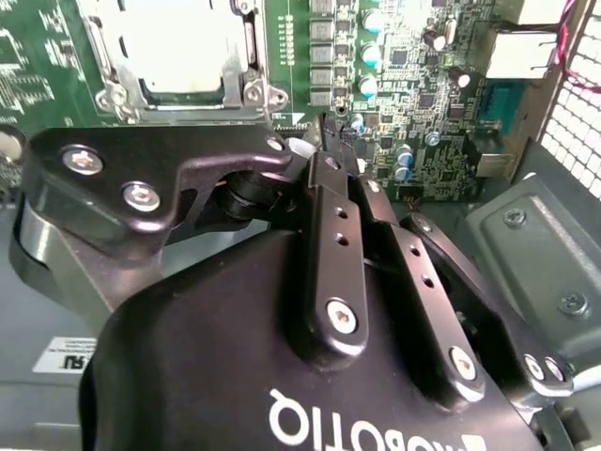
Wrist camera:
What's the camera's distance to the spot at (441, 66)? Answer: 178 millimeters.
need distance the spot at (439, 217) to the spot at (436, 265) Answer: 102 millimeters.
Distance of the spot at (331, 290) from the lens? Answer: 75 millimeters.
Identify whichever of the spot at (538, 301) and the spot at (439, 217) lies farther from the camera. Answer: The spot at (439, 217).
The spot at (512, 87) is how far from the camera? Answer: 173 millimeters.
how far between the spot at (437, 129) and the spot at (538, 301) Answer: 106 millimeters.
